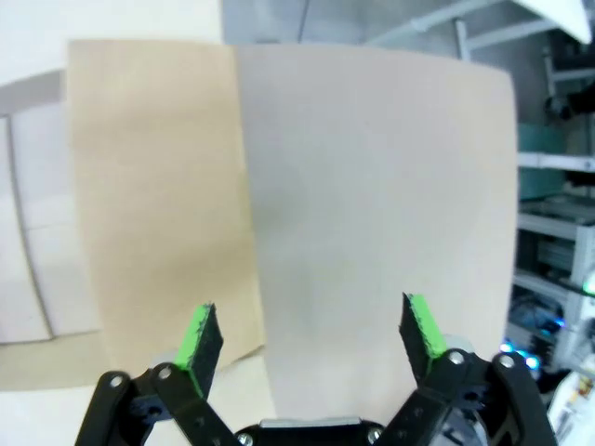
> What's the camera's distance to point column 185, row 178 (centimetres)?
20.4
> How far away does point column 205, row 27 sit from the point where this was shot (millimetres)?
210
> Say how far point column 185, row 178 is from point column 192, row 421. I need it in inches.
6.3
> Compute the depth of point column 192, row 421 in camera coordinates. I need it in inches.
3.0
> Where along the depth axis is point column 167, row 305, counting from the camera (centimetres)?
20.8
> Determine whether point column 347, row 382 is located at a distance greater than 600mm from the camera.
No.
